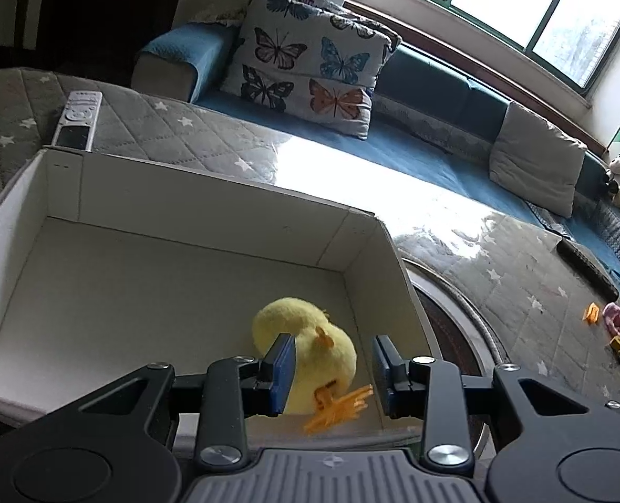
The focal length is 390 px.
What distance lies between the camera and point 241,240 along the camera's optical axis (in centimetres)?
31.2

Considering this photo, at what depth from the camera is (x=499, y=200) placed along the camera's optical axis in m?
1.622

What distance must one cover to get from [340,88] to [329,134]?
20.7 cm

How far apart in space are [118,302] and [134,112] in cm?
30.3

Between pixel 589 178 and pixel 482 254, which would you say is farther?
pixel 589 178

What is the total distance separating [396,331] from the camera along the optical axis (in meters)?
0.265

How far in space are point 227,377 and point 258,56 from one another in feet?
4.951

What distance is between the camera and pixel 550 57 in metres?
2.185

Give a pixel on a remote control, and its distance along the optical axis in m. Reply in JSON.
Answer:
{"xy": [78, 119], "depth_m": 0.363}

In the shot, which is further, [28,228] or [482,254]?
[482,254]

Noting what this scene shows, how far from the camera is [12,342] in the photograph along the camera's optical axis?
0.188 m

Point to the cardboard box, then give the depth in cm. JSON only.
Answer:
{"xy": [206, 216], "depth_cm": 29.1}

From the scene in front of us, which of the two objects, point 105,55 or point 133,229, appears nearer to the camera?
point 133,229

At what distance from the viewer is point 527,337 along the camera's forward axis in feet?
1.270

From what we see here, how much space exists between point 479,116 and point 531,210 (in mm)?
537

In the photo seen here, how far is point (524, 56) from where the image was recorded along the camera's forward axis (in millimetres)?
2108

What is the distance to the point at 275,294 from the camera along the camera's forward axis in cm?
30.5

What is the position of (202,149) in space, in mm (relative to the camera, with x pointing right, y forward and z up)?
(-126, 431, 117)

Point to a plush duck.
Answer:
[303,342]

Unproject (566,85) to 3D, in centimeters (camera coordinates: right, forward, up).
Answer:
(183.5, 220.0, 120.9)
